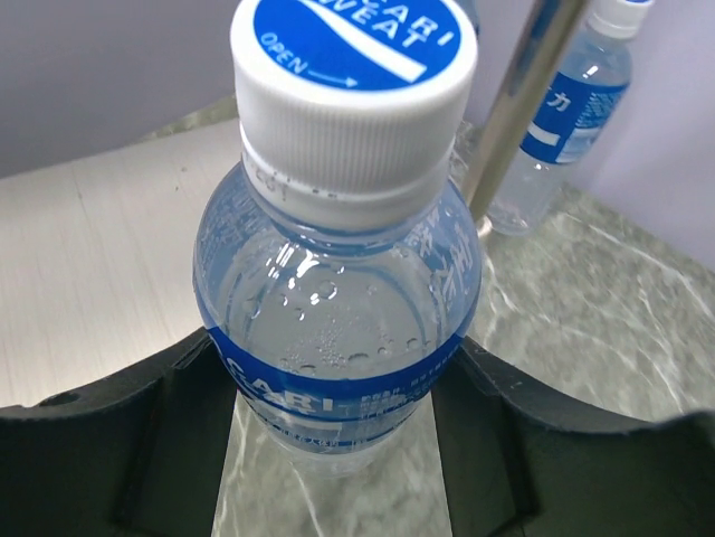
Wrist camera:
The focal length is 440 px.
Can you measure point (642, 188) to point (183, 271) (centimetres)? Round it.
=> 45 centimetres
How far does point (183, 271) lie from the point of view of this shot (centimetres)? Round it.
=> 29 centimetres
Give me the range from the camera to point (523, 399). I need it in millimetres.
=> 78 millimetres
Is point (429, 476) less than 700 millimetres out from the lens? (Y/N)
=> Y
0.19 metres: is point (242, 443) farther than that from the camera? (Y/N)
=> Y
